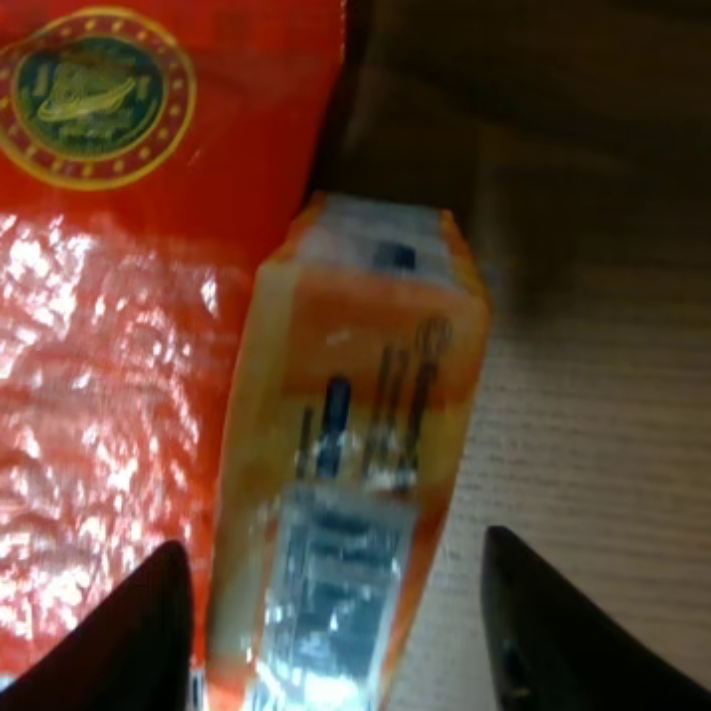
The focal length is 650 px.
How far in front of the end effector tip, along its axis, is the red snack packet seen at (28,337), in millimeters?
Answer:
About 15 mm, forward only.
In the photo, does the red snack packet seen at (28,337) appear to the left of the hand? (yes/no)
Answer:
yes
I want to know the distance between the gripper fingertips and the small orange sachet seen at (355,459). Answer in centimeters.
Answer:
About 3.3 cm from the small orange sachet seen at (355,459).
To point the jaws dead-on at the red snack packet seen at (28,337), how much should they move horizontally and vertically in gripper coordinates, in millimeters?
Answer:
In gripper coordinates, pointing the fingers straight at the red snack packet seen at (28,337) calls for a shift of 43 mm to the left and 34 mm up.
